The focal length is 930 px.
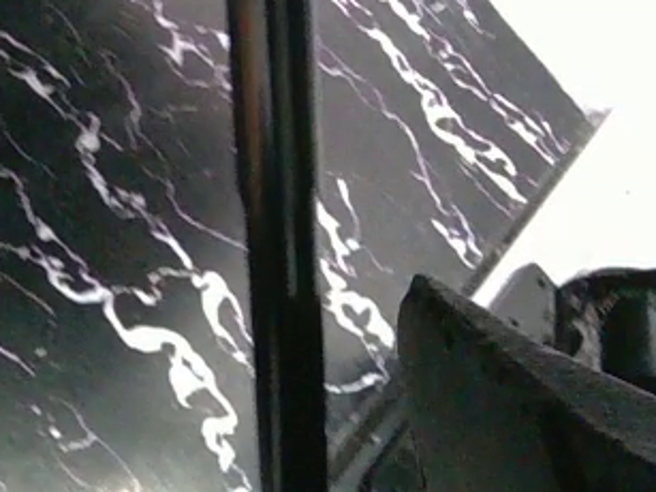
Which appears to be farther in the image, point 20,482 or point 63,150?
point 63,150

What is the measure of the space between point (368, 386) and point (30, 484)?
0.192 metres

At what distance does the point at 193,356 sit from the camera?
45.5 cm

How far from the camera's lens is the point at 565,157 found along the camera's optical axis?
26.18 inches

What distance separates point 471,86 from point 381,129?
94 mm

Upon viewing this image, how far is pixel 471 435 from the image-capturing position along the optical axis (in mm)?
112

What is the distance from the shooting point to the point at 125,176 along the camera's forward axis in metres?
0.463

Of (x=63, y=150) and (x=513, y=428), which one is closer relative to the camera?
(x=513, y=428)

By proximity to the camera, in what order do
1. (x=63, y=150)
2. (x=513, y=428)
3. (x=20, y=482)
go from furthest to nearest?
(x=63, y=150) → (x=20, y=482) → (x=513, y=428)

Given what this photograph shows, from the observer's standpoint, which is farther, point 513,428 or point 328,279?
point 328,279

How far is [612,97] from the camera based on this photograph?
2.351 ft

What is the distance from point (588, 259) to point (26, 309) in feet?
1.270

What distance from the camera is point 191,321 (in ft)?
1.508

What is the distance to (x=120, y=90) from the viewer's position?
1.566ft

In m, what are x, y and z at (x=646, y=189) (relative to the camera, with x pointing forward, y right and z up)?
(0.705, 0.226, 0.042)

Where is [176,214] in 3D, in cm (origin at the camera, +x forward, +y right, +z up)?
(47.3, -7.9, 1.6)

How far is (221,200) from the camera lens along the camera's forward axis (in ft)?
1.618

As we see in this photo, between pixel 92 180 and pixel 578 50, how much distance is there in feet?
1.324

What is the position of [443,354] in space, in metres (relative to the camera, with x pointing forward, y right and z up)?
(0.122, 0.014, -0.013)

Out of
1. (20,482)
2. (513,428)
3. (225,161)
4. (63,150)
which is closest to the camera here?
(513,428)

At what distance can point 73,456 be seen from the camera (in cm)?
40.6

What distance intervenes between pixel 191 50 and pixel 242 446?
217 mm

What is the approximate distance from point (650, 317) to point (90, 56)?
0.297 metres
